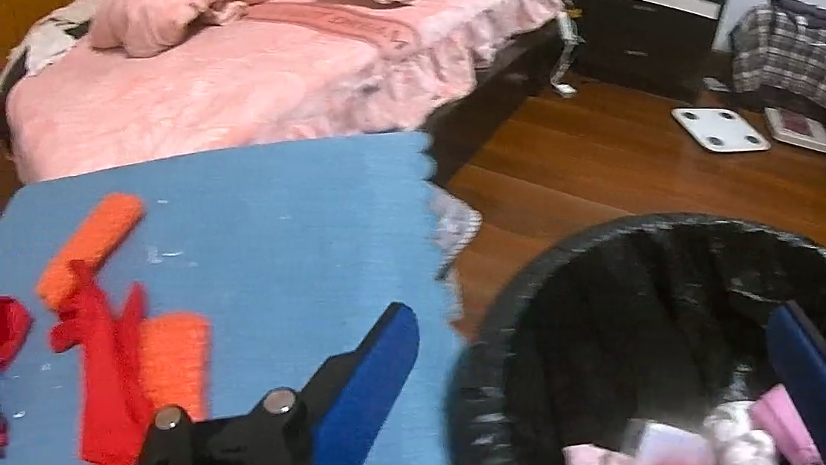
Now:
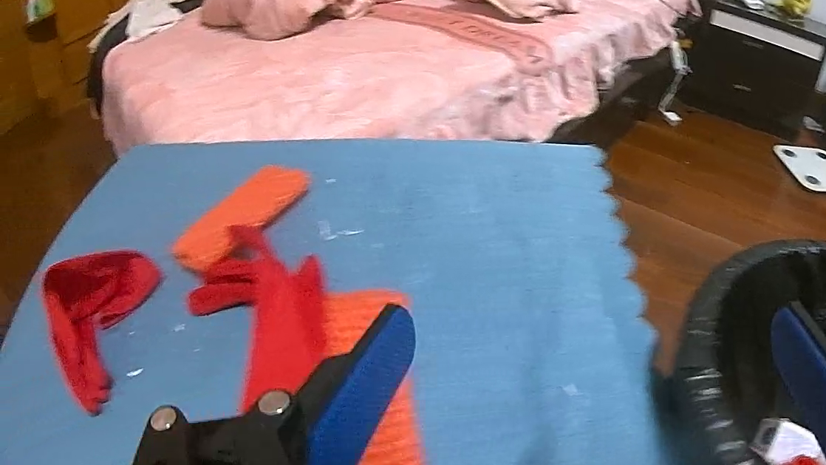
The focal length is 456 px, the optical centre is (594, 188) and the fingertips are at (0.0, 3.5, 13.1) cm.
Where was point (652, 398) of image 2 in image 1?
[446, 418]
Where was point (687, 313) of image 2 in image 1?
[482, 316]
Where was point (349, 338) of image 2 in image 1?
[158, 364]
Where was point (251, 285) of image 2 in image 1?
[83, 320]
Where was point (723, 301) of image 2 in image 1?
[530, 302]
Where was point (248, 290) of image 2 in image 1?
[82, 326]
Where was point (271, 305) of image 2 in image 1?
[93, 340]
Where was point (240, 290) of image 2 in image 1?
[78, 326]
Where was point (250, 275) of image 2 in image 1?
[82, 310]
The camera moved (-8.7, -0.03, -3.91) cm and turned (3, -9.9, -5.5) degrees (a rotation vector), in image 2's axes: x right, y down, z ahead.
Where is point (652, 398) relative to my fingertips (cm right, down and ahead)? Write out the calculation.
Same point in image 1: (446, 418)
Lens distortion: too large to triangulate
Depth by eye ≈ 24.5 cm
Right of the camera ≈ 3.4 cm
Down from the camera ≈ 12.3 cm
From the fingertips = (right, down, depth) − fingertips = (3.4, 12.3, 24.5) − (0.0, 3.5, 13.1) = (3.4, 8.8, 11.4) cm
Between the fingers? no
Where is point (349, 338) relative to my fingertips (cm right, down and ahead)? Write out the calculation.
Same point in image 1: (158, 364)
Lens distortion: too large to triangulate
Depth by eye ≈ 22.3 cm
Right of the camera ≈ -14.0 cm
Down from the camera ≈ 8.6 cm
From the fingertips = (right, down, depth) − fingertips = (-14.0, 8.6, 22.3) − (0.0, 3.5, 13.1) = (-14.0, 5.1, 9.2) cm
Between the fingers? no
